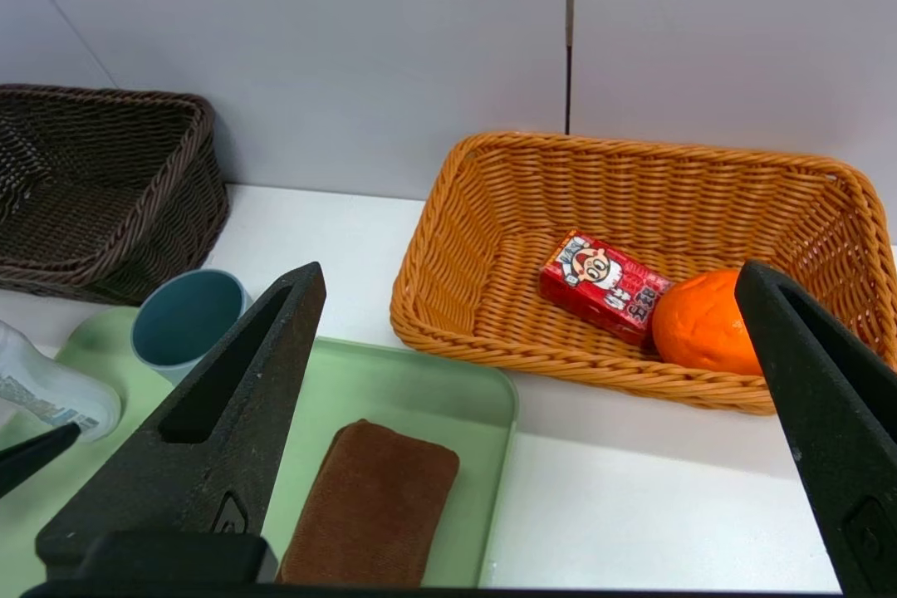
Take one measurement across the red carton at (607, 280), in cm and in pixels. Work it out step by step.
Physical size ≈ 5.7 cm
Opposite edges: (586, 321), (622, 252)
Size in the image = √((622 − 586)² + (321 − 252)²) = 78 px
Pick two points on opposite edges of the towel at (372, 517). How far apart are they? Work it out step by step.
Physical size ≈ 7.6 cm
Opposite edges: (308, 496), (432, 538)
Size in the image = √((432 − 308)² + (538 − 496)²) = 131 px
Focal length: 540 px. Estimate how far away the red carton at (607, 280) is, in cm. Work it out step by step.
Depth = focal length × physical size ÷ size in the image = 540 × 5.7 ÷ 78 = 39.5 cm
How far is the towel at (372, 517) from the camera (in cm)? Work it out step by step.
Depth = focal length × physical size ÷ size in the image = 540 × 7.6 ÷ 131 = 31.3 cm
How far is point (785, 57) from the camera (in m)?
0.332
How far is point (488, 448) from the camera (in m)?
0.370
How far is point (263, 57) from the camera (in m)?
0.419
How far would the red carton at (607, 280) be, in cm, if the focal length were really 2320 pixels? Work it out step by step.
Depth = focal length × physical size ÷ size in the image = 2320 × 5.7 ÷ 78 = 169.5 cm
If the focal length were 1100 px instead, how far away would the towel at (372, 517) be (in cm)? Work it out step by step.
Depth = focal length × physical size ÷ size in the image = 1100 × 7.6 ÷ 131 = 63.8 cm
